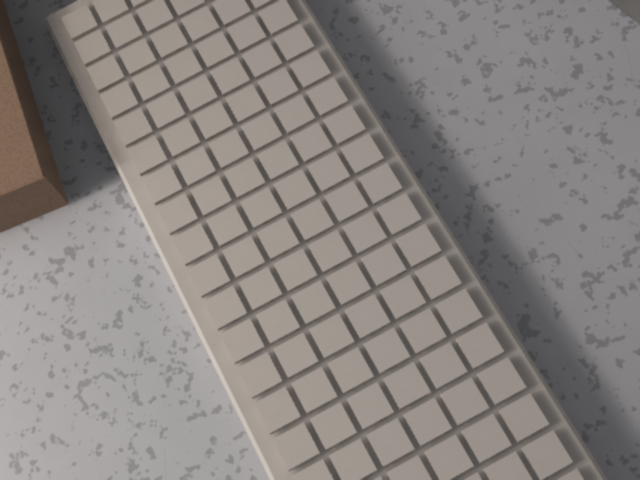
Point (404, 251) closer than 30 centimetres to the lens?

No

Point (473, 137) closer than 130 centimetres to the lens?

Yes

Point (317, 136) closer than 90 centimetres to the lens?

Yes

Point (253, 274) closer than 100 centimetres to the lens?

Yes

